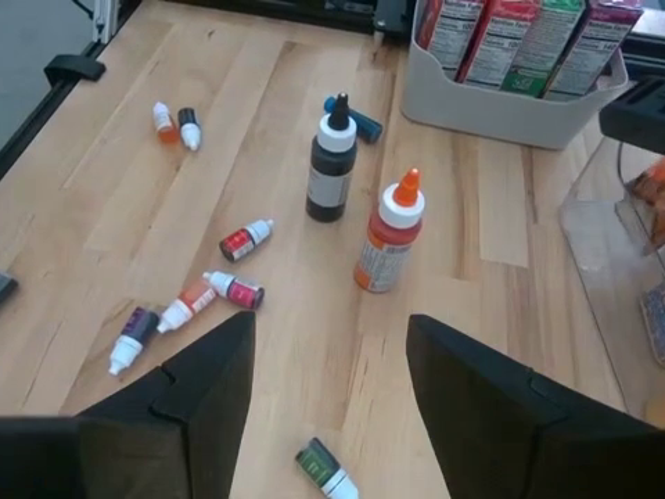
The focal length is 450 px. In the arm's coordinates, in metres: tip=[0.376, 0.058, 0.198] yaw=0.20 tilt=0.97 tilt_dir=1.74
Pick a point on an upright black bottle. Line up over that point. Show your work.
Upright black bottle: pixel (330, 164)
Going straight down, the gripper lands at: (300, 474)
Gap right in the image: about 0.019 m
Gap up in the image: about 0.198 m
Image right, in the arm's axes = (cos(yaw), sin(yaw)) = (cos(0.20), sin(0.20)) = (0.980, 0.199)
Image up, in the arm's axes = (-sin(yaw), cos(yaw)) = (-0.199, 0.980)
Move = gap right * image right + gap up * image up = 0.019 * (0.980, 0.199) + 0.198 * (-0.199, 0.980) = (-0.021, 0.198) m
New position = tip + move = (0.376, 0.058) + (-0.021, 0.198) = (0.355, 0.256) m
Length of the move = sqrt((-0.021)^2 + 0.198^2) = 0.199 m
Lined up already (within 0.02 m)? 0.199 >= 0.02, so no
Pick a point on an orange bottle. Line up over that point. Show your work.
Orange bottle: pixel (389, 239)
Going straight down, the gripper lands at: (300, 474)
Gap right in the image: about 0.056 m
Gap up in the image: about 0.130 m
Image right, in the arm's axes = (cos(yaw), sin(yaw)) = (cos(0.20), sin(0.20)) = (0.980, 0.199)
Image up, in the arm's axes = (-sin(yaw), cos(yaw)) = (-0.199, 0.980)
Move = gap right * image right + gap up * image up = 0.056 * (0.980, 0.199) + 0.130 * (-0.199, 0.980) = (0.029, 0.139) m
New position = tip + move = (0.376, 0.058) + (0.029, 0.139) = (0.405, 0.197) m
Length of the move = sqrt(0.029^2 + 0.139^2) = 0.142 m
Lined up already (within 0.02 m)? 0.142 >= 0.02, so no
